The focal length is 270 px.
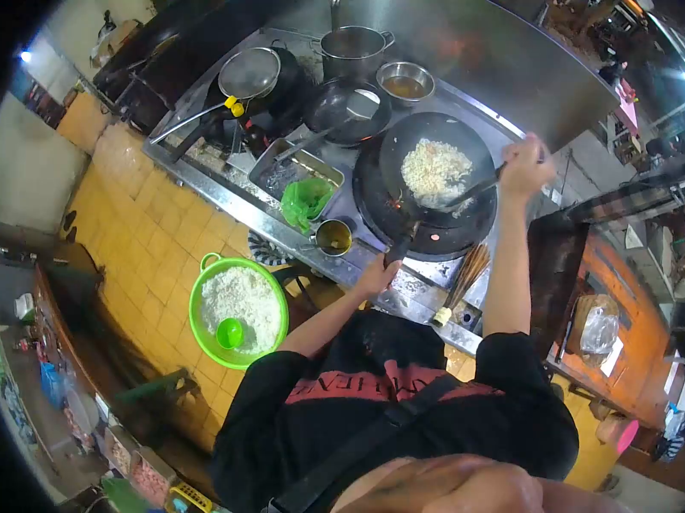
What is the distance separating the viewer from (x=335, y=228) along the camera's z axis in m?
0.768

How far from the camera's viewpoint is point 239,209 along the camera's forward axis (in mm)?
750

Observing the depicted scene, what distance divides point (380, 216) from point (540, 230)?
31.56 inches

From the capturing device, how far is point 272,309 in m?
0.824

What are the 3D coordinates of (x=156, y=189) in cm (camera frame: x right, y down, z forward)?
(-131.6, -45.7, 145.8)

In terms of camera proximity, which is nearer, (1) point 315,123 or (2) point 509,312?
(2) point 509,312

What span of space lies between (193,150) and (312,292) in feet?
3.046

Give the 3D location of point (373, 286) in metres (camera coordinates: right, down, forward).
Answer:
(0.064, 0.063, 0.548)

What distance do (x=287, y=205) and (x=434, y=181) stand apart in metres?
0.437

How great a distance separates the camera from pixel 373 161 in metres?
0.717

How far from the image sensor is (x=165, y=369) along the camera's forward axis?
1.289 meters

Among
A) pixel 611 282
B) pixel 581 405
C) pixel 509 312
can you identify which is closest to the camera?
pixel 509 312

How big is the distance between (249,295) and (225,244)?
0.706 m

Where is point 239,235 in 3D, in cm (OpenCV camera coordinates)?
(-58.1, -11.5, 140.7)

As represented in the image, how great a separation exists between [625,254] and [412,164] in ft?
9.831

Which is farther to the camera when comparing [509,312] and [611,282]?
[611,282]

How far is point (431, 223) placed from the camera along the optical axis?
0.699 meters

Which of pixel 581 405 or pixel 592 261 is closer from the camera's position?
pixel 592 261

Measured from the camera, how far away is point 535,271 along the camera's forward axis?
93.5cm

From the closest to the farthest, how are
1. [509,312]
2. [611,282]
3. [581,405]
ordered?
[509,312], [611,282], [581,405]

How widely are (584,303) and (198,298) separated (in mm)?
1253

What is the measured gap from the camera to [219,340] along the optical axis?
2.704 ft

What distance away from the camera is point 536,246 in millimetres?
934
